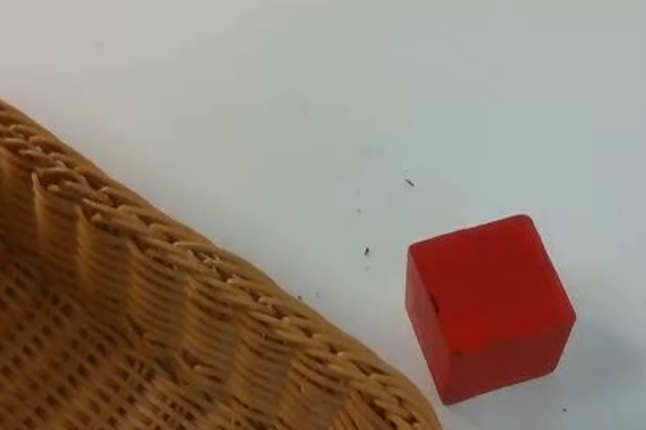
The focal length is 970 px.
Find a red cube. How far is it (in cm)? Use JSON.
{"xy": [492, 316], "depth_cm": 35.4}
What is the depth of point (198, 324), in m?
0.36
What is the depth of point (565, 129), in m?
0.46
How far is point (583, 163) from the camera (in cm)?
44.7
